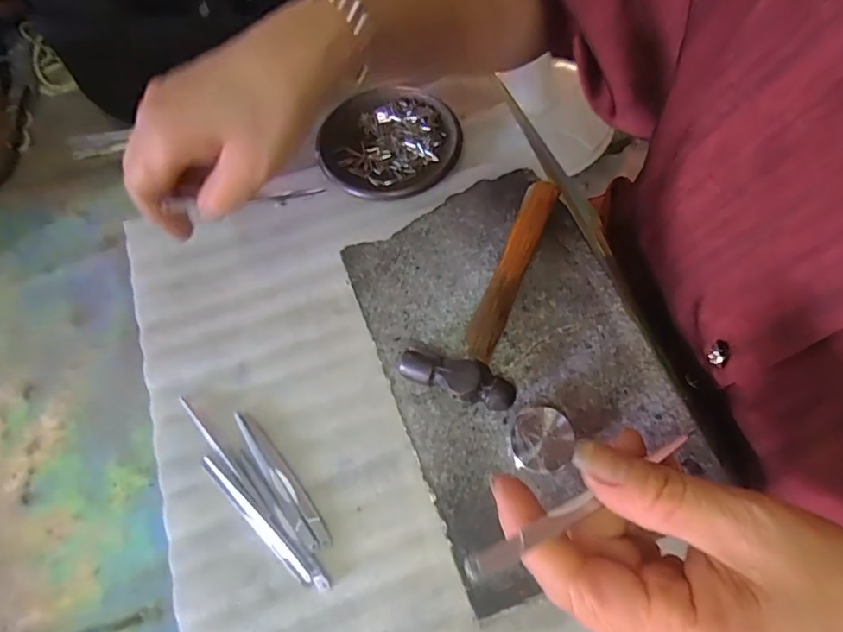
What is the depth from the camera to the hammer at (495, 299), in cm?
32.0
